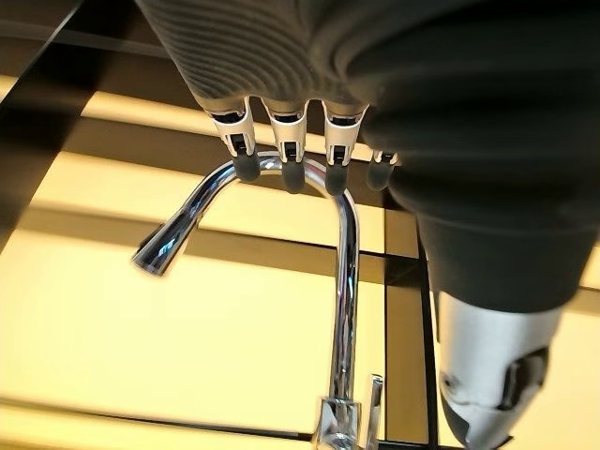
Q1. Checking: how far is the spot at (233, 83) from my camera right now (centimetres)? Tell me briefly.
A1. Approximately 7.2 centimeters.

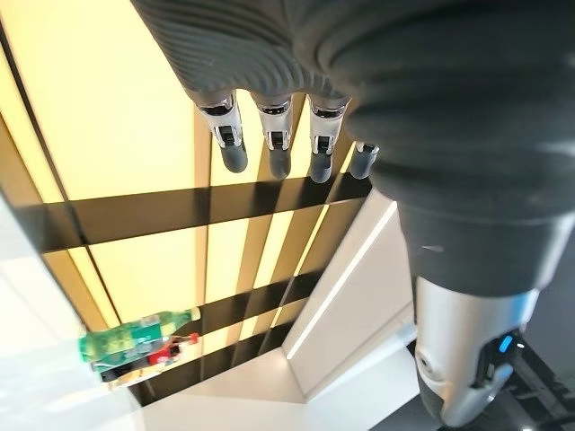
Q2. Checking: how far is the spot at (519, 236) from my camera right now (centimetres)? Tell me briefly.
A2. Approximately 6.2 centimeters.

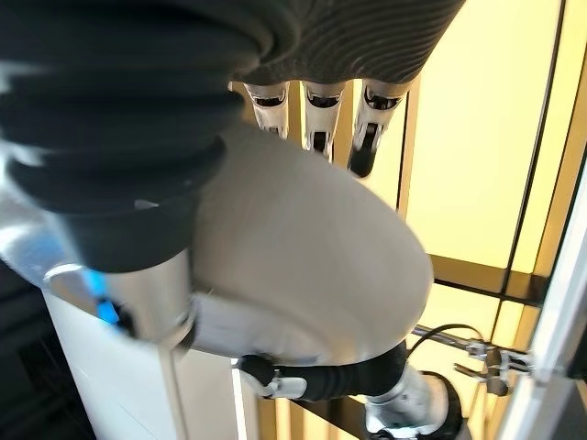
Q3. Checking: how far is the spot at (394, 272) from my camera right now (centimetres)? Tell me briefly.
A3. Approximately 12.7 centimeters.

